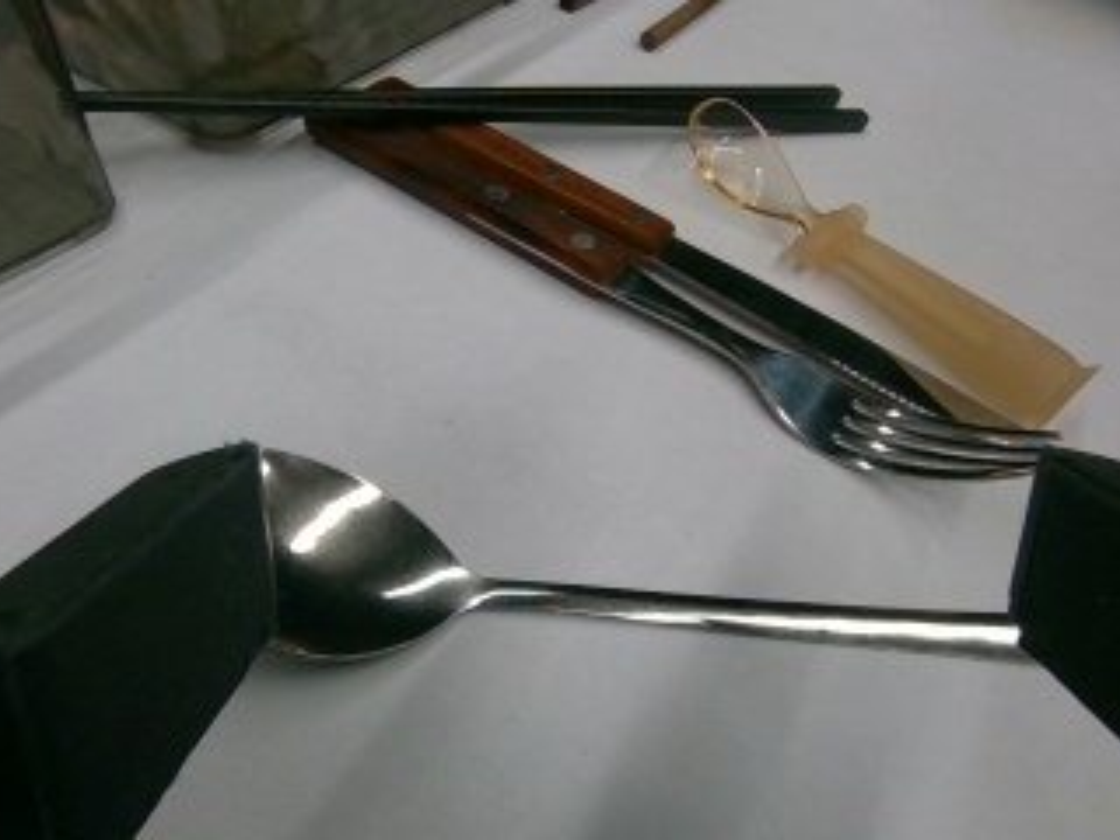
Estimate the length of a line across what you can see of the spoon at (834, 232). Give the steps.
Real span ≈ 12.8 cm
Endpoints: (691, 126), (1062, 402)
Span in pixels = √((1062 - 691)² + (402 - 126)²) = 462 px
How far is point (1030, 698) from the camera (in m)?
0.144
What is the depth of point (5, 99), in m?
0.150
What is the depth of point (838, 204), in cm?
23.7
